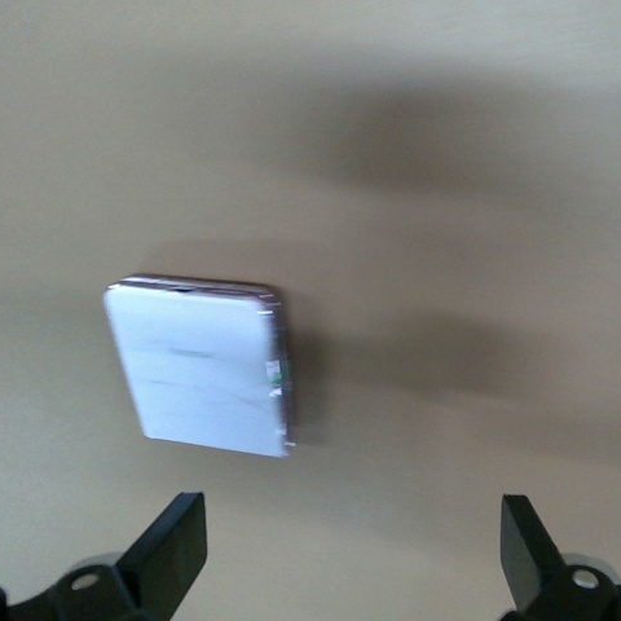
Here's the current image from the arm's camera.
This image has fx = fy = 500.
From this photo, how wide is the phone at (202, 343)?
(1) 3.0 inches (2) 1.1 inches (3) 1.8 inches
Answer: (1)
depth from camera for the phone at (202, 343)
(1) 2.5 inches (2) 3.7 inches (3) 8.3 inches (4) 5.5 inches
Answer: (3)
